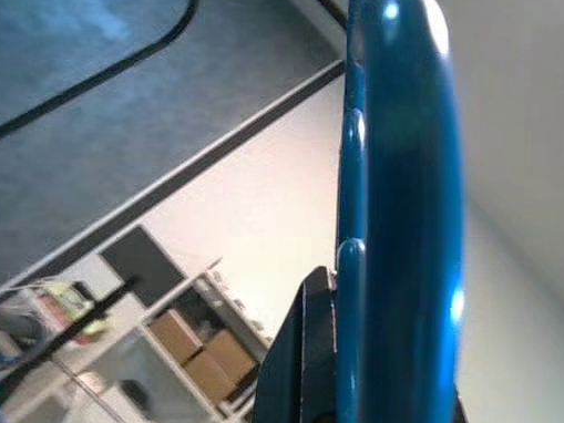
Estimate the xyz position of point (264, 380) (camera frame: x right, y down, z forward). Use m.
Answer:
(-0.003, 0.027, 0.072)

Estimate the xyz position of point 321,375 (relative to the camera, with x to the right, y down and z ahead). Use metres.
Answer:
(0.006, 0.025, 0.068)

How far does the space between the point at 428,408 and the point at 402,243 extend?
0.015 meters

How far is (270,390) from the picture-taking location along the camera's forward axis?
7.0 centimetres

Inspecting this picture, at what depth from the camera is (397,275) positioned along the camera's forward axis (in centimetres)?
3.8

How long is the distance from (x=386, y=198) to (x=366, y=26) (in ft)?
0.056

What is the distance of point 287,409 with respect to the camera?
0.066 meters

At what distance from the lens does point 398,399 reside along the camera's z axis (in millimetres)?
39

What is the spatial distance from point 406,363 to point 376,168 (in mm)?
17

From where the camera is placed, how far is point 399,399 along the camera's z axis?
0.039 m

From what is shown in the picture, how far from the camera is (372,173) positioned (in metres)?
0.040

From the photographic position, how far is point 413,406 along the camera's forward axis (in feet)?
0.126

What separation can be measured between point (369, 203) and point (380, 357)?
0.55 inches

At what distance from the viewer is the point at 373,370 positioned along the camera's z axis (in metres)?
0.040

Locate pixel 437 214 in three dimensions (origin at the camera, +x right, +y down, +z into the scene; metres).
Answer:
(0.013, 0.000, 0.037)

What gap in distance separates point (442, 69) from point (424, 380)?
0.027 metres

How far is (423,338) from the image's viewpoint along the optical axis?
0.037 metres
